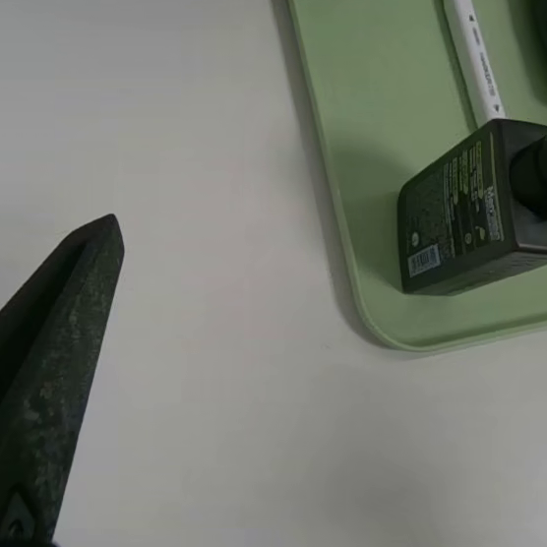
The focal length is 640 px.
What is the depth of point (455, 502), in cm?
33.5
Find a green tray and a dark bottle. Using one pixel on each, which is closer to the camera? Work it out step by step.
Green tray: pixel (374, 42), depth ~ 38.8 cm
Dark bottle: pixel (488, 202), depth ~ 27.5 cm
Depths: 27.5 < 38.8
Closer to the camera: dark bottle
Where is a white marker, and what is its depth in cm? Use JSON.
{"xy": [457, 3], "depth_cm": 39.8}
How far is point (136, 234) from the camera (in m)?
0.317
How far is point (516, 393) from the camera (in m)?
0.362
